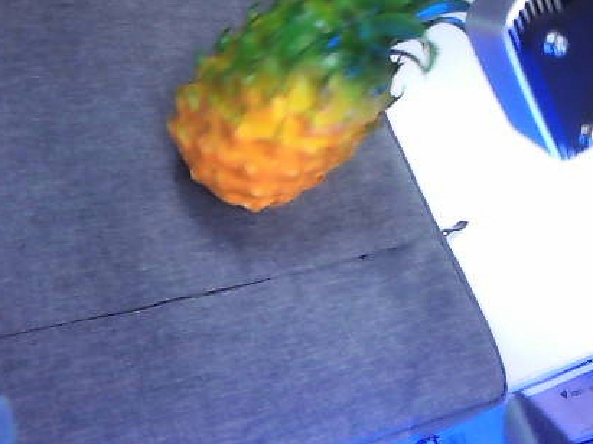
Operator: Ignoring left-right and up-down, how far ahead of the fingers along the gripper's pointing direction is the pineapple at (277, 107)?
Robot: The fingertips would draw even with the pineapple at (277, 107) after a forward move of 0.214 m.
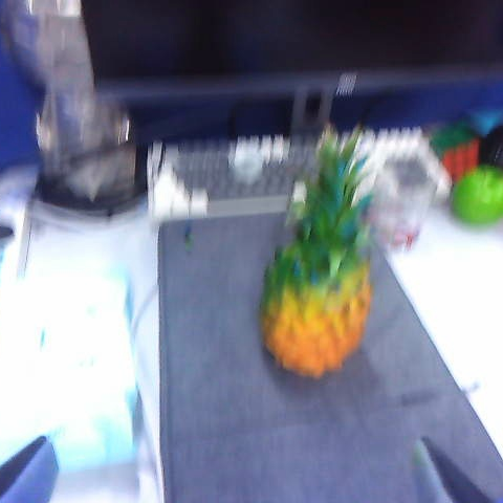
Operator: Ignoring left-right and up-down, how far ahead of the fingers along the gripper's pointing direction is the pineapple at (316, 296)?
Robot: The fingertips would draw even with the pineapple at (316, 296) after a forward move of 0.265 m.
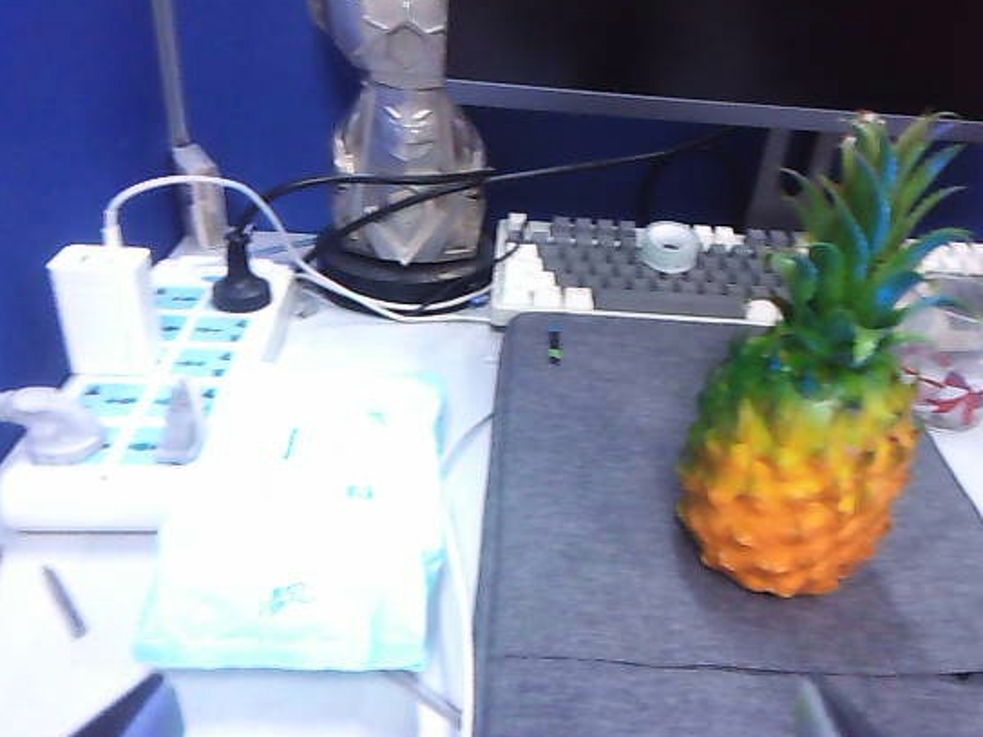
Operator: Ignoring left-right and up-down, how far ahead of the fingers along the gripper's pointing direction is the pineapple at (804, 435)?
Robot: The fingertips would draw even with the pineapple at (804, 435) after a forward move of 0.228 m.
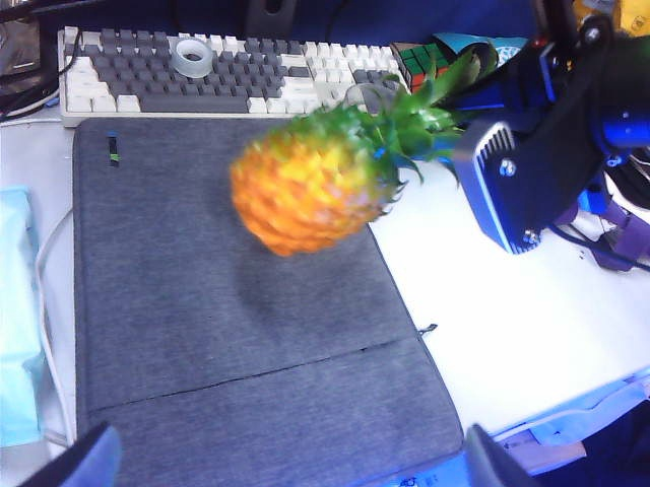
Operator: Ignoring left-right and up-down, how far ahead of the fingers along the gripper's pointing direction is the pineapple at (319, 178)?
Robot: The fingertips would draw even with the pineapple at (319, 178) after a forward move of 0.222 m.
